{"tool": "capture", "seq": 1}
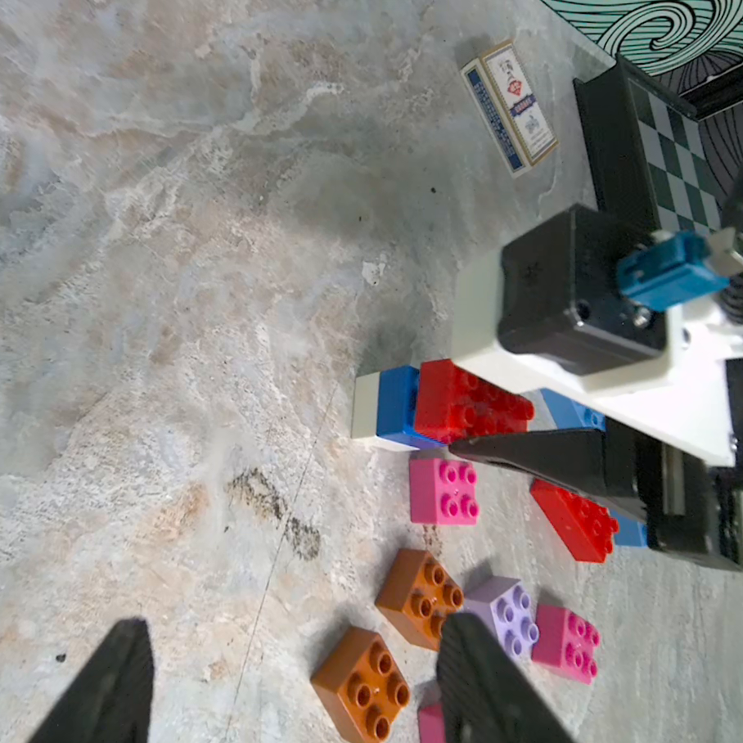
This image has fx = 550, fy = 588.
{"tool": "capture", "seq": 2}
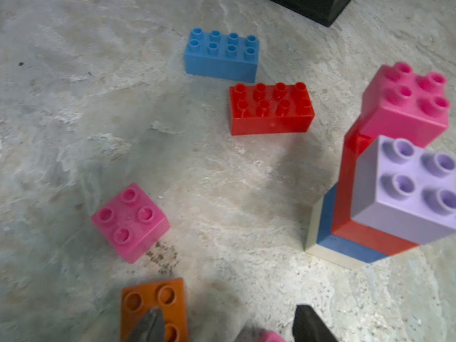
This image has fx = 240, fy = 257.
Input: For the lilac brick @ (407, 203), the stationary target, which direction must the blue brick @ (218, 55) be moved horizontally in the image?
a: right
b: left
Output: a: right
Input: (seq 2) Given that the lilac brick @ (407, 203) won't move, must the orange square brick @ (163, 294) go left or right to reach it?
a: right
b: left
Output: a: right
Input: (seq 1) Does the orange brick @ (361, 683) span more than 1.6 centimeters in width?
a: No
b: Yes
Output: b: Yes
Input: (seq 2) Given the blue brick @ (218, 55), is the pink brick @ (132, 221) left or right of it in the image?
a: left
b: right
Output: a: left
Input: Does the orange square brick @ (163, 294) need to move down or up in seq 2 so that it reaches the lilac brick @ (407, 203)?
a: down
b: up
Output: b: up
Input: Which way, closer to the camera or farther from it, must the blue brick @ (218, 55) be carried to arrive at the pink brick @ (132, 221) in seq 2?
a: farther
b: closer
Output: b: closer
